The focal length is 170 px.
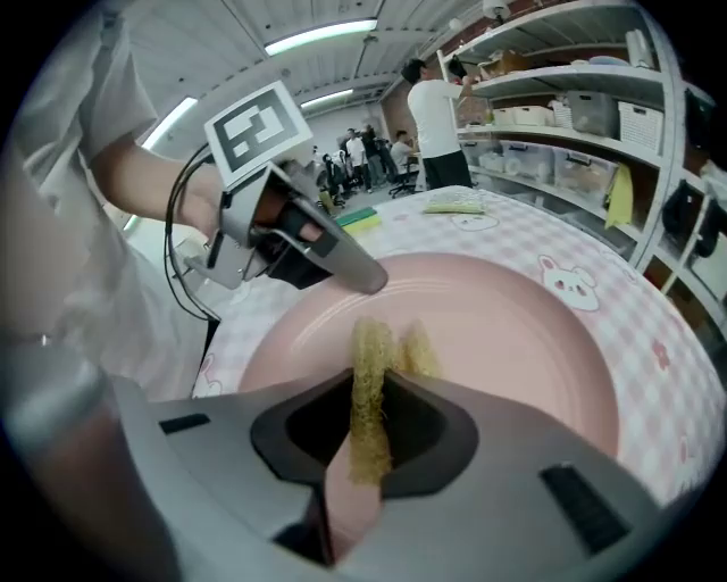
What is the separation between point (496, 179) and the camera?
4.077 feet

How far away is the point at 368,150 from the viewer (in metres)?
3.146

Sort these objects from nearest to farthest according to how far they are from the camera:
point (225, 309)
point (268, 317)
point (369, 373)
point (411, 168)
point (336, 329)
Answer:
point (369, 373), point (336, 329), point (268, 317), point (225, 309), point (411, 168)

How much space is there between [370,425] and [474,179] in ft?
7.453

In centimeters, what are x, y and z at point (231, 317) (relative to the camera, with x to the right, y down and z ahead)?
(-22.1, 5.1, 22.4)

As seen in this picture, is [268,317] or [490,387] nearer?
[490,387]

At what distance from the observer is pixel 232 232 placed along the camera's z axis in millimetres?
93

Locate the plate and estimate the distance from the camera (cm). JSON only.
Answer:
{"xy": [512, 341], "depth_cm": 10.3}

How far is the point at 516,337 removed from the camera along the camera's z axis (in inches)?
4.07

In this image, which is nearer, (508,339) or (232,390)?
(508,339)

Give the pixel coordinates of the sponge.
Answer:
(391, 346)

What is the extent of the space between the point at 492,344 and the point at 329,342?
0.131 metres

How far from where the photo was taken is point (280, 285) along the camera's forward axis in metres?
0.259

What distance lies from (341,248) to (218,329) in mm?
249

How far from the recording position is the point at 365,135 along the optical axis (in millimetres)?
3082

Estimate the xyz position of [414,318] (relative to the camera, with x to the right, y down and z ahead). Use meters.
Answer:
(0.037, 0.029, 0.143)

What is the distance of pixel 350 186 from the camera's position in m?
3.644

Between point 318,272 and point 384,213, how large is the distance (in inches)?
10.89

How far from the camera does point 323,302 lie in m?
0.148
